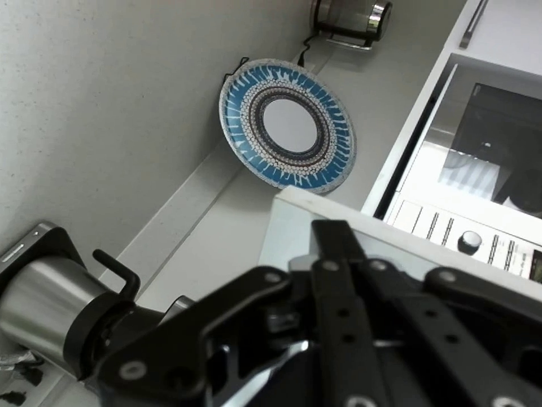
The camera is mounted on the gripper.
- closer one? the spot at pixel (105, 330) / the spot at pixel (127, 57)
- Comparing how far the spot at pixel (105, 330) and the spot at pixel (127, 57) are from the camera, the nearer is the spot at pixel (105, 330).
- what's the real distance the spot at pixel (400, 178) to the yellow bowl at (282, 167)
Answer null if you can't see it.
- null
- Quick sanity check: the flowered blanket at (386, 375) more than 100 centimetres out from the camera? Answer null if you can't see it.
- null
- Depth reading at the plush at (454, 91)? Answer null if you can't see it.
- null
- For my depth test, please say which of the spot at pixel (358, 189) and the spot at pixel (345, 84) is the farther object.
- From the camera's viewpoint, the farther of the spot at pixel (358, 189) and the spot at pixel (345, 84) is the spot at pixel (345, 84).
